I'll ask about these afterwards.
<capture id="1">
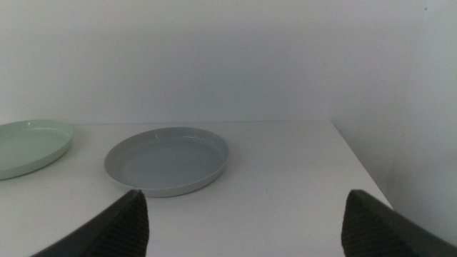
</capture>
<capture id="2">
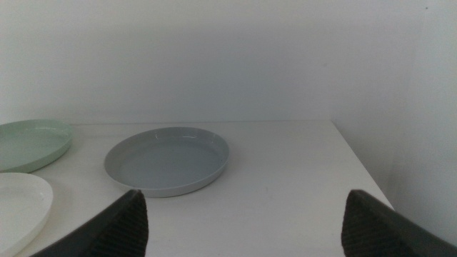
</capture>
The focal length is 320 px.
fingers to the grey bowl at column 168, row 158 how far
Looks like 412 mm.

